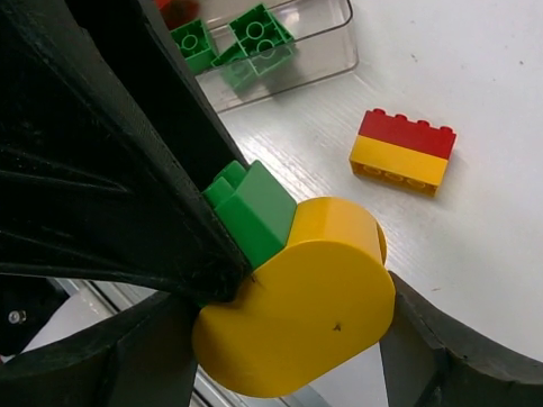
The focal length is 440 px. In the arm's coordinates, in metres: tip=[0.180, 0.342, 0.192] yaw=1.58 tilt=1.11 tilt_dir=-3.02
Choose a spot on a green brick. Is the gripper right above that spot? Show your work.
Green brick: pixel (254, 206)
Spot straight below the gripper: (290, 281)
Gap right in the image: about 0.001 m
Gap up in the image: about 0.015 m
Image right, in the arm's axes = (cos(yaw), sin(yaw)) = (cos(1.58), sin(1.58)) = (-0.009, 1.000)
Image up, in the arm's axes = (-sin(yaw), cos(yaw)) = (-1.000, -0.009)
Move = gap right * image right + gap up * image up = 0.001 * (-0.009, 1.000) + 0.015 * (-1.000, -0.009) = (-0.015, 0.001) m
New position = tip + move = (0.180, 0.342) + (-0.015, 0.001) = (0.165, 0.343) m
Distance to move = sqrt((-0.015)^2 + 0.001^2) = 0.015 m
Lined up (within 0.02 m)? 0.015 < 0.02, so yes
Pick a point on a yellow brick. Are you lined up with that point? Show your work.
Yellow brick: pixel (396, 165)
Spot straight below the gripper: (290, 281)
Gap right in the image: about 0.034 m
Gap up in the image: about 0.090 m
Image right, in the arm's axes = (cos(yaw), sin(yaw)) = (cos(1.58), sin(1.58)) = (-0.009, 1.000)
Image up, in the arm's axes = (-sin(yaw), cos(yaw)) = (-1.000, -0.009)
Move = gap right * image right + gap up * image up = 0.034 * (-0.009, 1.000) + 0.090 * (-1.000, -0.009) = (-0.090, 0.033) m
New position = tip + move = (0.180, 0.342) + (-0.090, 0.033) = (0.090, 0.375) m
Distance to move = sqrt((-0.090)^2 + 0.033^2) = 0.096 m
Lined up (within 0.02 m)? 0.096 >= 0.02, so no
